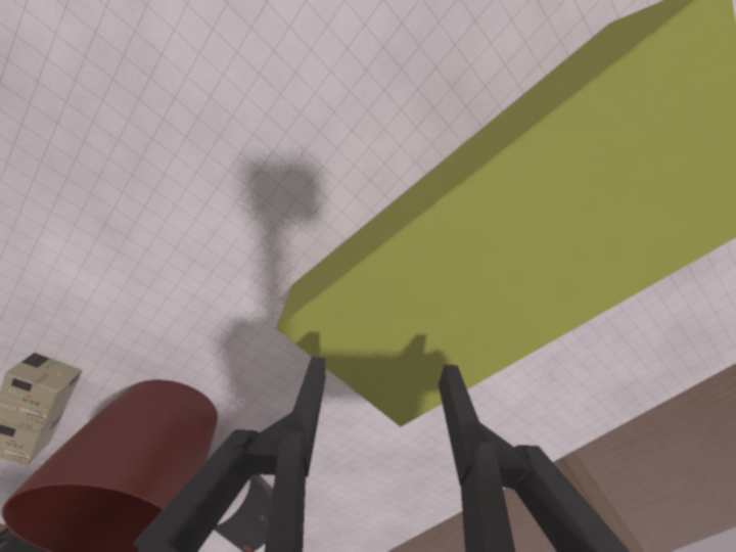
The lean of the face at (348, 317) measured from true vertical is 90°.
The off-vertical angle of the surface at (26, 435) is 90°.
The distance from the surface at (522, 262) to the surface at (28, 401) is 0.315 meters.
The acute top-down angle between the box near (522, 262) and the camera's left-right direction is 40°.
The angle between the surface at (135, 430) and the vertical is 6°.
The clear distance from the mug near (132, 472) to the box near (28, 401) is 0.026 meters.
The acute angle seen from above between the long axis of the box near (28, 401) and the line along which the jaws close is 56°.
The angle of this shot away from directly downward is 27°.
